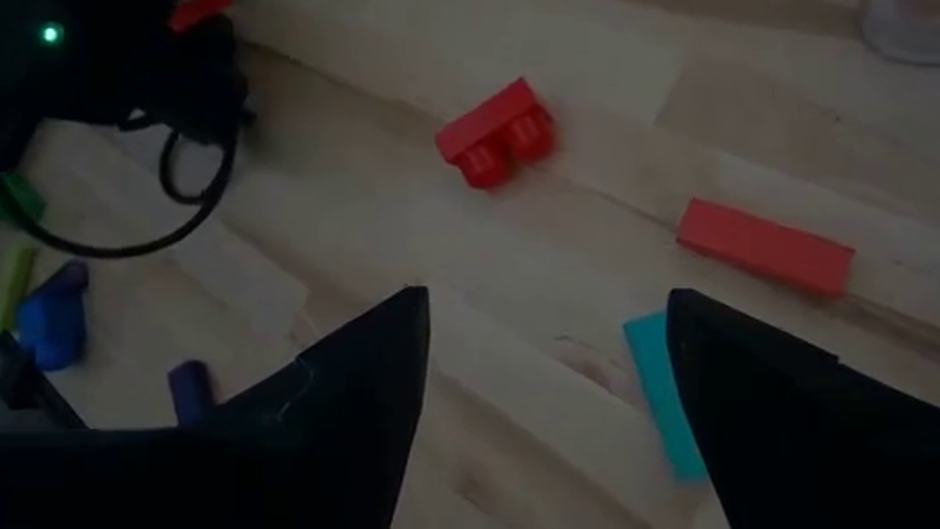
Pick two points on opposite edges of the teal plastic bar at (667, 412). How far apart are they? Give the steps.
True span ≈ 7.6 cm
Edge pixels: (643, 316), (684, 479)
Span in the image = √((684 − 643)² + (479 − 316)²) = 168 px
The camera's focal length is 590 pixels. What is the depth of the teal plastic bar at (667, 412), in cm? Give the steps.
Depth = focal length × true span / span in the image = 590 × 7.6 / 168 = 26.7 cm
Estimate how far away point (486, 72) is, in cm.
37.7
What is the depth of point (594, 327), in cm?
31.3
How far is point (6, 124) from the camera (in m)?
0.577
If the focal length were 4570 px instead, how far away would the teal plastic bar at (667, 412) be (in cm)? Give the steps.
Depth = focal length × true span / span in the image = 4570 × 7.6 / 168 = 206.7 cm
